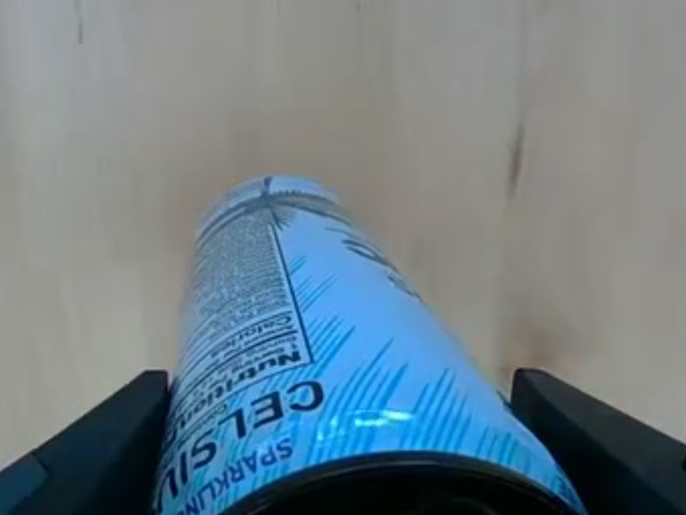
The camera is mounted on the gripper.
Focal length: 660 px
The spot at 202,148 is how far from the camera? Roughly 243 millimeters
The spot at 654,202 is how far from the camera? Roughly 271 millimeters
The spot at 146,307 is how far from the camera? Roughly 250 millimeters
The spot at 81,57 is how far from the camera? Roughly 232 millimeters
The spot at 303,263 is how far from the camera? Roughly 114 millimeters
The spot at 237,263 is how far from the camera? Roughly 122 millimeters
